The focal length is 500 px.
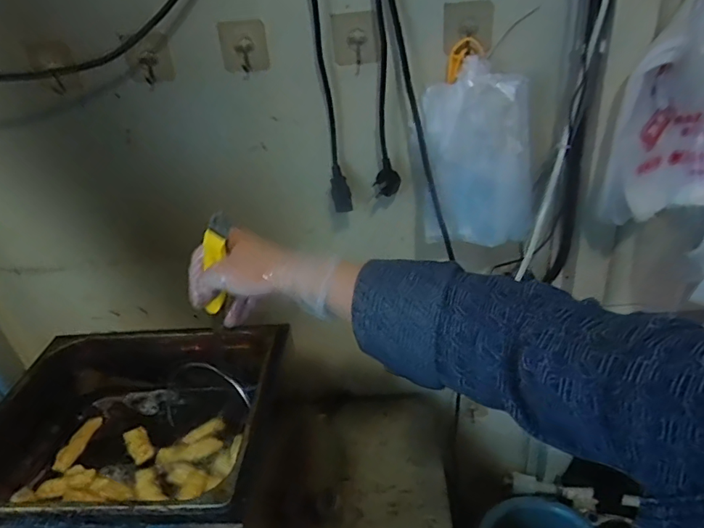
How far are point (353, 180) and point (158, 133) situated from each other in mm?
271

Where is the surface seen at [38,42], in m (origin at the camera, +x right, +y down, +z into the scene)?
(-0.384, -0.272, 0.610)

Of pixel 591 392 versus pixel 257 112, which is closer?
pixel 591 392

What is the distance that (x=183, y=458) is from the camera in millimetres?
620

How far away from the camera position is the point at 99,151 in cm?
68.5

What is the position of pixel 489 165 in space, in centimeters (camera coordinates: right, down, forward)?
(16.3, -11.7, 58.7)

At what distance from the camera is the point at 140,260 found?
0.80m

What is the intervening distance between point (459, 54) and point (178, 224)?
462mm

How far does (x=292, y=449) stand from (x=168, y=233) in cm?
37.2

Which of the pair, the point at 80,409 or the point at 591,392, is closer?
the point at 591,392

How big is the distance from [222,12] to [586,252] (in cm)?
56.9

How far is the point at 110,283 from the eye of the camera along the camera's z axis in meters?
0.82

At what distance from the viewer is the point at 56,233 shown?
76.5 cm

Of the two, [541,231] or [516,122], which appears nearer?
[516,122]

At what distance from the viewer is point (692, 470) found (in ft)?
0.82

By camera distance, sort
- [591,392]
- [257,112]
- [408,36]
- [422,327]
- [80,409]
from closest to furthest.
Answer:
[591,392], [422,327], [408,36], [257,112], [80,409]

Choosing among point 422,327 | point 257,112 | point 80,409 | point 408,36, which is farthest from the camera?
point 80,409

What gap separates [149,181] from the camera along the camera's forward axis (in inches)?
28.03

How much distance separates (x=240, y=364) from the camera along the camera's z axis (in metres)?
0.69

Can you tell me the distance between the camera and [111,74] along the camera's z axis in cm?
62.9

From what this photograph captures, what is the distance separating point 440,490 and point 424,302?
487 millimetres

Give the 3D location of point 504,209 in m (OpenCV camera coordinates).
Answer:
(0.190, -0.068, 0.621)

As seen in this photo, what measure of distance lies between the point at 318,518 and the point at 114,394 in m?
0.35
